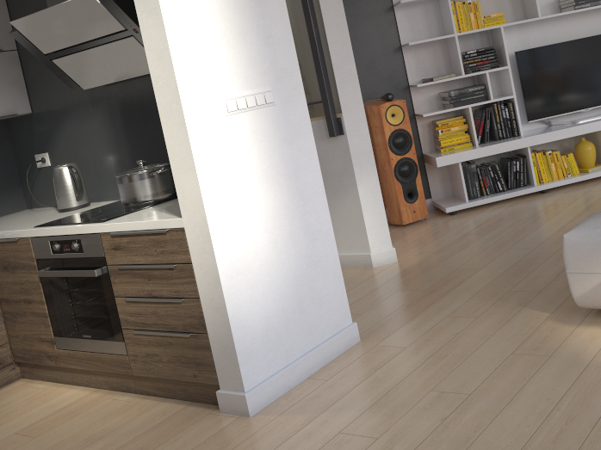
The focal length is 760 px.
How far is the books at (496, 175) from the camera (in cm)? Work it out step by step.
Endpoints: (492, 162), (503, 191)
Actual span ≈ 25.4 cm
Span in the image = √((503 − 492)² + (191 − 162)²) = 31 px
Depth = focal length × actual span / span in the image = 760 × 25.4 / 31 = 622.7 cm
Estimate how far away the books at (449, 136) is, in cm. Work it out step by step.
Endpoints: (437, 138), (466, 132)
Actual span ≈ 25.5 cm
Span in the image = √((466 − 437)² + (138 − 132)²) = 30 px
Depth = focal length × actual span / span in the image = 760 × 25.5 / 30 = 646.0 cm
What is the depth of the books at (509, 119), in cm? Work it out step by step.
Endpoints: (507, 102), (513, 136)
Actual span ≈ 30.1 cm
Span in the image = √((513 − 507)² + (136 − 102)²) = 35 px
Depth = focal length × actual span / span in the image = 760 × 30.1 / 35 = 653.6 cm
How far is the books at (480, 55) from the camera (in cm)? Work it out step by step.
Endpoints: (462, 56), (496, 54)
Actual span ≈ 29.4 cm
Span in the image = √((496 − 462)² + (56 − 54)²) = 34 px
Depth = focal length × actual span / span in the image = 760 × 29.4 / 34 = 657.2 cm
